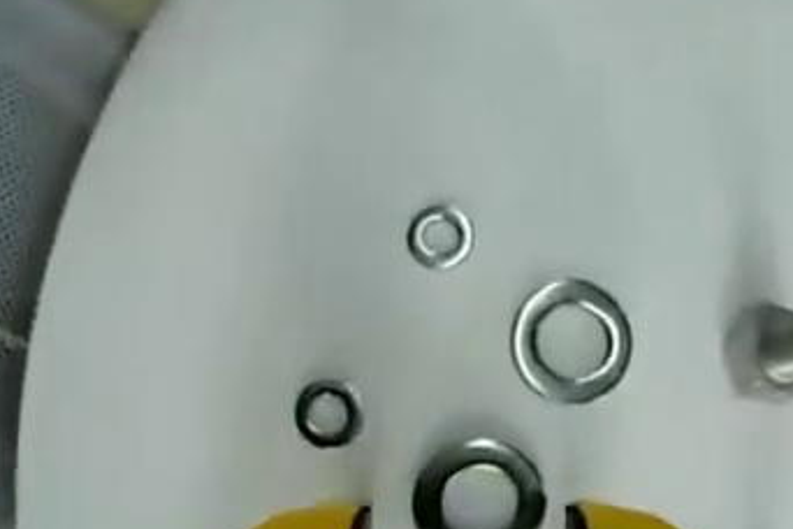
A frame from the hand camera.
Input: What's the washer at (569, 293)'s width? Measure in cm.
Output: 3.5
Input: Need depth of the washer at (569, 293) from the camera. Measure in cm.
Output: 13.8
